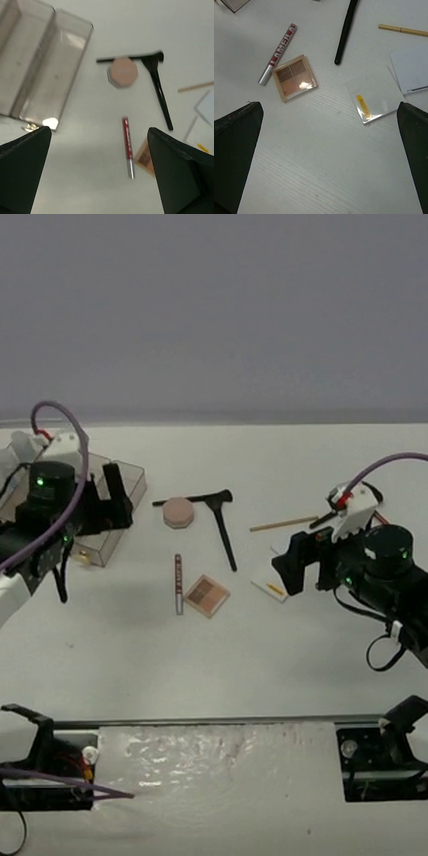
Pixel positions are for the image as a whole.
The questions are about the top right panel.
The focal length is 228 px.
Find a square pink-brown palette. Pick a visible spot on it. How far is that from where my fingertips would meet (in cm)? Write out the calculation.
Where the fingertips would meet: pixel (328, 106), depth ≈ 14.9 cm
Square pink-brown palette: pixel (294, 78), depth ≈ 40.7 cm
Ahead = object depth − fingertip depth = 40.7 − 14.9 = 25.8 cm
Right of the fingertips ≈ -6.0 cm
Down from the fingertips ≈ -1.6 cm
Total distance = √(ahead² + right² + down²) = √(25.8² + (-6.0)² + (-1.6)²) = 26.5 cm
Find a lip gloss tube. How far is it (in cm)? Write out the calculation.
Position in the image: (279, 53)
Edge pixels: (260, 84), (295, 24)
Size in the image = √((295 − 260)² + (84 − 24)²) = 69 px
Actual size ≈ 13.2 cm
Distance = focal length × actual size ÷ size in the image = 228 × 13.2 ÷ 69 = 43.6 cm
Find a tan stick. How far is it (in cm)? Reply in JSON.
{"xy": [423, 33], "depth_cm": 38.8}
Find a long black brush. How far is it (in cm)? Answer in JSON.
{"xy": [348, 24], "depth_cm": 41.5}
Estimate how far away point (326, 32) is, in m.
0.431
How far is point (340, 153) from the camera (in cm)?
35.4
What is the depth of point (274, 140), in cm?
38.2
